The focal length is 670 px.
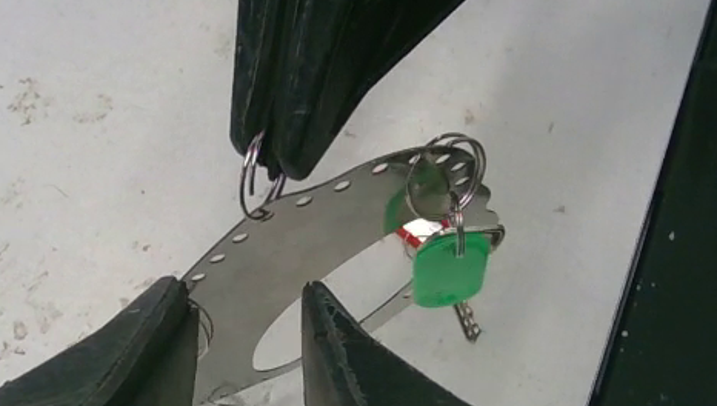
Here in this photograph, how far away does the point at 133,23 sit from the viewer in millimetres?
422

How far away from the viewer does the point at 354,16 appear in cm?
13.3

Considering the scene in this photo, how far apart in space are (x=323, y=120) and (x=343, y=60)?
13mm

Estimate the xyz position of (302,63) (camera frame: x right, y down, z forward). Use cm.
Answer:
(-1.2, -2.8, 13.6)

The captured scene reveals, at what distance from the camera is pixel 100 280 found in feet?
1.085

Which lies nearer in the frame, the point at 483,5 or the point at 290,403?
the point at 290,403

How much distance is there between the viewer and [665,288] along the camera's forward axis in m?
0.329

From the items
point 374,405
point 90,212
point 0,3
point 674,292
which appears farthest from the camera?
point 0,3

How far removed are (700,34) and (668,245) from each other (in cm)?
14.1

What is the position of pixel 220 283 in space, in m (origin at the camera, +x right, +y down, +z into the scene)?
(-0.035, 0.020, 0.165)

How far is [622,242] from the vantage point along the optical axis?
341 mm

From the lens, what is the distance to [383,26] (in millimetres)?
152

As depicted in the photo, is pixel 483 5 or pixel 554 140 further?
pixel 483 5

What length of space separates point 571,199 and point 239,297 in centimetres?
23.0

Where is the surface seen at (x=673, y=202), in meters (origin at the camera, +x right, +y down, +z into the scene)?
(0.153, 0.000, 0.352)

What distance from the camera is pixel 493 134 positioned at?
37.3cm

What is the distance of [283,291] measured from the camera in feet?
0.577

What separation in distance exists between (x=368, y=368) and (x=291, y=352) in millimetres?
227

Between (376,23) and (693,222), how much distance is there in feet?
0.849

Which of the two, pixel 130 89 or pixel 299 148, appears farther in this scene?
pixel 130 89

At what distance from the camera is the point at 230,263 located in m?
0.161

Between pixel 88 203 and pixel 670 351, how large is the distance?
0.975ft

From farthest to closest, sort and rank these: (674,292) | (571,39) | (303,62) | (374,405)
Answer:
(571,39), (674,292), (303,62), (374,405)
